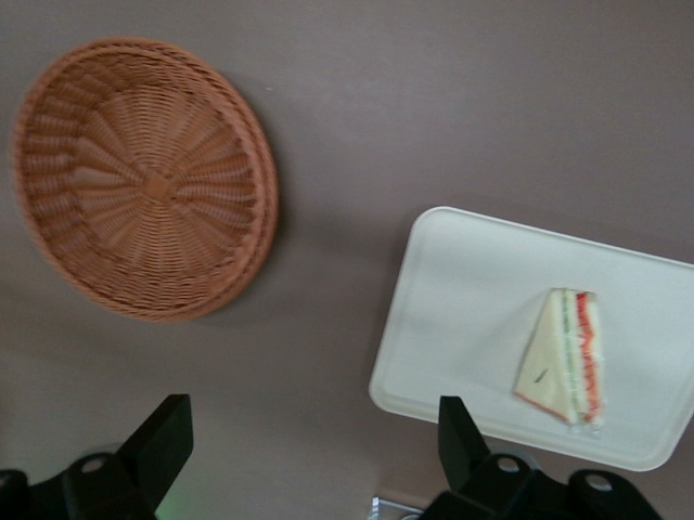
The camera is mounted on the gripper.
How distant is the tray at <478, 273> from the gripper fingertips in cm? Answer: 36.1 cm.
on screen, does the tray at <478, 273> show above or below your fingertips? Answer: Above.
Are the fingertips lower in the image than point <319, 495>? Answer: No.
